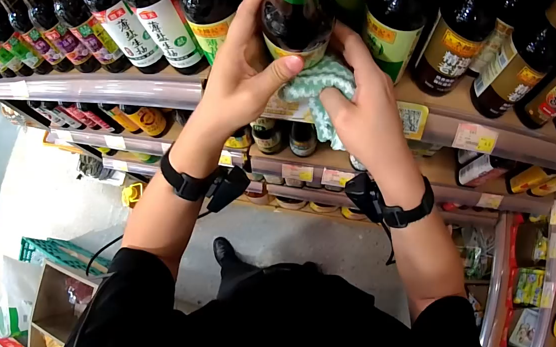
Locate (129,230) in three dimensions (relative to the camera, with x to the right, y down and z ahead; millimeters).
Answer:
(-201, 79, 383)

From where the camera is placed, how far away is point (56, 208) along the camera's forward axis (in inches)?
66.83

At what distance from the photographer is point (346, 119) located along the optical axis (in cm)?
28.4

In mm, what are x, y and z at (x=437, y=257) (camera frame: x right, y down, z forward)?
(205, 109, 348)

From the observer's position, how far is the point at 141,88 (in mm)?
469

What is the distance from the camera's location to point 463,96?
0.38m

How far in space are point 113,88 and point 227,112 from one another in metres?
0.32

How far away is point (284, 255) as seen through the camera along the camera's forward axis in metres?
1.63

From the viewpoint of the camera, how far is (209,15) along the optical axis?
286 millimetres

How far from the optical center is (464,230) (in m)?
1.32

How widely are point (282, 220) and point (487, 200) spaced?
1.13m

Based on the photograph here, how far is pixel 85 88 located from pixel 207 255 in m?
1.26

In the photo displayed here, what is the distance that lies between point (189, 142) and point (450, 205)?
93.9cm

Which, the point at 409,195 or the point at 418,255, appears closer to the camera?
the point at 409,195

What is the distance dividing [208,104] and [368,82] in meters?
0.16

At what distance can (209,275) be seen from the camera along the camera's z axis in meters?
1.55

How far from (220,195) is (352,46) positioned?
0.23 metres

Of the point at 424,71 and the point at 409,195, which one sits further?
the point at 424,71

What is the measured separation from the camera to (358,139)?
0.934 feet

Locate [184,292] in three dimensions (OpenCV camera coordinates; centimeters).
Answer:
(-49.3, 64.5, 152.3)
